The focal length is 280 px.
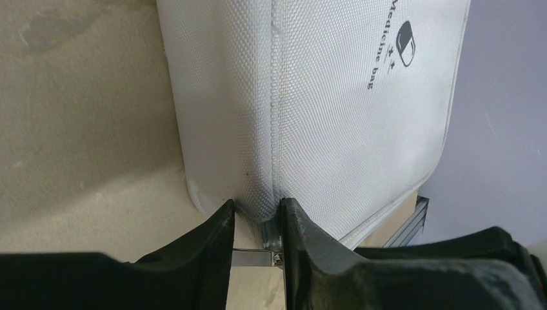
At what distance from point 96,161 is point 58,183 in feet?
0.07

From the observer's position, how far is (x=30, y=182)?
13.1 cm

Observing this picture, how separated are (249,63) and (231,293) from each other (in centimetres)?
21.8

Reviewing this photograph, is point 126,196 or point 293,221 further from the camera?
point 126,196

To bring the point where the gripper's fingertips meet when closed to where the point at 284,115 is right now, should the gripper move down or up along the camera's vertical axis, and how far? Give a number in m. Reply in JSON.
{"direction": "up", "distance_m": 0.045}

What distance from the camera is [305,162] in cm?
15.0

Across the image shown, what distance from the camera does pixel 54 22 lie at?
12.4cm

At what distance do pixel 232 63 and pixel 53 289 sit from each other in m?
0.10

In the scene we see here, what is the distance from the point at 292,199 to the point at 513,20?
0.55 metres

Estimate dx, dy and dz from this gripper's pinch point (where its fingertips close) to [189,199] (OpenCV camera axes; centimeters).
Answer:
(-5.5, 0.4, 4.8)

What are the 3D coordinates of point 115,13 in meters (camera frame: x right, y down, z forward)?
(-0.082, -0.073, 0.139)

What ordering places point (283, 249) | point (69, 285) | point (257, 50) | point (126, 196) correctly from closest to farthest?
point (69, 285) → point (257, 50) → point (283, 249) → point (126, 196)

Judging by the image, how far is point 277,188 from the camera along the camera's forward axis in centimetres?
13.8

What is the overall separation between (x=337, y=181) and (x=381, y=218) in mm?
86

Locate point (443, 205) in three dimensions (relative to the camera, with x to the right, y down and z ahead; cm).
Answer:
(38.4, 10.9, 63.6)

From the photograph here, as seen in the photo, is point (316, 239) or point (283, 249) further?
point (283, 249)

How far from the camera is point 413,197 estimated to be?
0.59m

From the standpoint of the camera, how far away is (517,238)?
550 millimetres

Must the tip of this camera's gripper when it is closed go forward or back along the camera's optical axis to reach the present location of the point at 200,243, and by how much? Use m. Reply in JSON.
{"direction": "back", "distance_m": 0.060}

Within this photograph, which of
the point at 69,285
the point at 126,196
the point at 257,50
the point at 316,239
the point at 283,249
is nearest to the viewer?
the point at 69,285

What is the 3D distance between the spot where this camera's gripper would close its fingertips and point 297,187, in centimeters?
2.0

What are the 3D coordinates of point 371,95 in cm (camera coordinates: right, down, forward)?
(6.2, -4.1, 18.2)

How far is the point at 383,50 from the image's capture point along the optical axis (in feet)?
0.59

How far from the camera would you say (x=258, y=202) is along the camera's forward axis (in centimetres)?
13.5

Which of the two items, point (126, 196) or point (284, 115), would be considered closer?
point (284, 115)

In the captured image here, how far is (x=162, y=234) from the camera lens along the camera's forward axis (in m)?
0.19

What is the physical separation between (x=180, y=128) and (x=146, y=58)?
0.04 m
